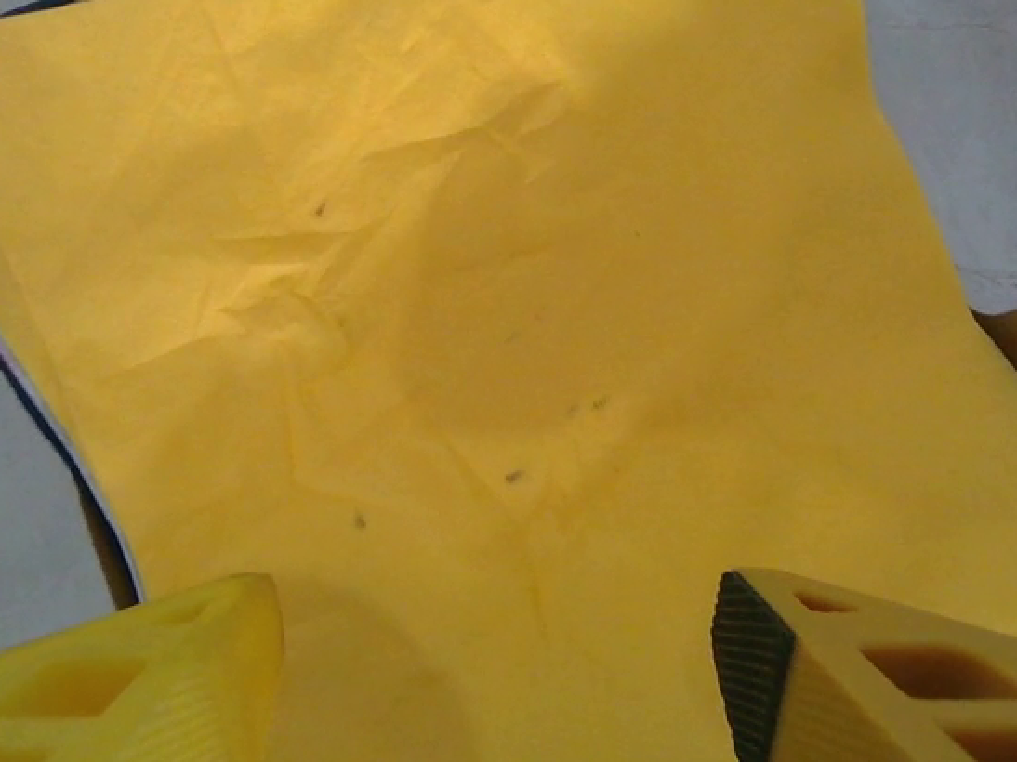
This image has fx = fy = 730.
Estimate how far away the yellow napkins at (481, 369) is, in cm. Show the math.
True span ~ 19.9 cm
Endpoints: (85, 468), (947, 254)
Apparent span = sqrt((947 - 85)**2 + (468 - 254)**2) = 888 px
Distance from the camera = focal length * true span / apparent span = 730 * 19.9 / 888 = 16.4 cm
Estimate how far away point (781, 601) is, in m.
0.078
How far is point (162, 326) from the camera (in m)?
0.161
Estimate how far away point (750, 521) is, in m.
0.151
